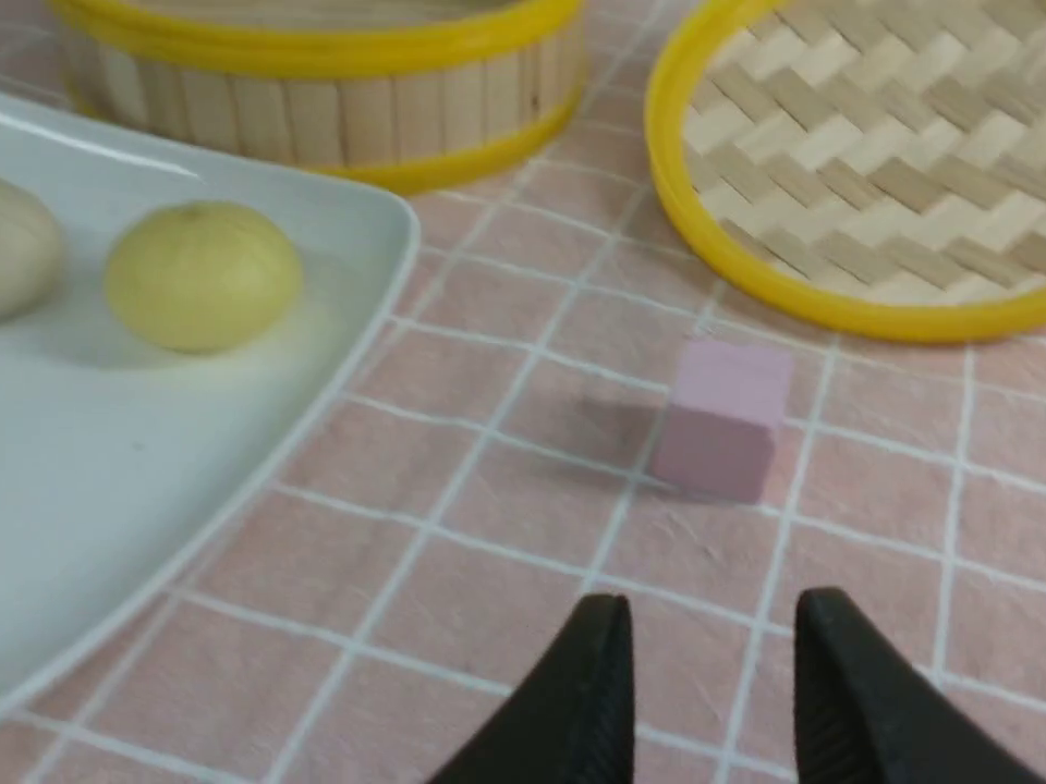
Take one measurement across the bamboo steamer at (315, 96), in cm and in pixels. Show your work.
Real span ≈ 20.4 cm
Opposite edges: (71, 96), (579, 96)
Span in the image = 579 - 71 = 508 px
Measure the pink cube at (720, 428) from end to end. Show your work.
Real span ≈ 4.5 cm
Opposite edges: (704, 492), (741, 346)
Span in the image = √((741 - 704)² + (492 - 346)²) = 151 px
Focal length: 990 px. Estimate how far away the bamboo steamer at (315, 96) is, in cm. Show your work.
Depth = focal length · real span / span in the image = 990 · 20.4 / 508 = 39.8 cm
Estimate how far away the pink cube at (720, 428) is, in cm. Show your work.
Depth = focal length · real span / span in the image = 990 · 4.5 / 151 = 29.5 cm
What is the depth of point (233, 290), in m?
0.294
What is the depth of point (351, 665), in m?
0.246
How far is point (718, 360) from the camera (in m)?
0.292
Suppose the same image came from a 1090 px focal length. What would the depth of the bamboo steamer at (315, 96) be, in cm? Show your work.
Depth = focal length · real span / span in the image = 1090 · 20.4 / 508 = 43.8 cm
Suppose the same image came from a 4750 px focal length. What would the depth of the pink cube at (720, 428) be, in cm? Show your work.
Depth = focal length · real span / span in the image = 4750 · 4.5 / 151 = 141.6 cm
